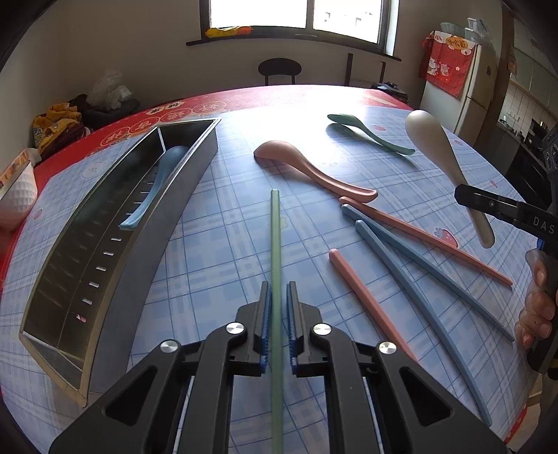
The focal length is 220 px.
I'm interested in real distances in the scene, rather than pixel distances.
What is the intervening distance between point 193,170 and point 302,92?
1.397ft

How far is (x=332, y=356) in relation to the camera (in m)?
0.06

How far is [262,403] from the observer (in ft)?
0.29

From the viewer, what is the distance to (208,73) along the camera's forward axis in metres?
0.91

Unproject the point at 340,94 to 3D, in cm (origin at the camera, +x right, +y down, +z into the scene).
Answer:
(17.0, -37.2, 47.4)

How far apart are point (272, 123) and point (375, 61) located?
1.55 m

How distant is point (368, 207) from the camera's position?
0.572 ft

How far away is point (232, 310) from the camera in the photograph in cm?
12.3

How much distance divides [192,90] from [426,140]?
1240mm

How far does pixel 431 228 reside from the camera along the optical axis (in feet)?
0.56

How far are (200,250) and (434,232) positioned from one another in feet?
0.68

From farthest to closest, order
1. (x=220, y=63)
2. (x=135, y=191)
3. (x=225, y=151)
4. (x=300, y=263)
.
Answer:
(x=220, y=63) > (x=225, y=151) > (x=135, y=191) > (x=300, y=263)

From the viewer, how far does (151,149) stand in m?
0.22

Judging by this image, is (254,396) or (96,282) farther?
(96,282)

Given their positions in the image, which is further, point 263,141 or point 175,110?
point 175,110

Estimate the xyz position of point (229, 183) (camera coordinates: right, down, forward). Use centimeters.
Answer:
(-4.7, -4.7, 20.2)

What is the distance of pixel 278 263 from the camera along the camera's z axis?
14.3 centimetres
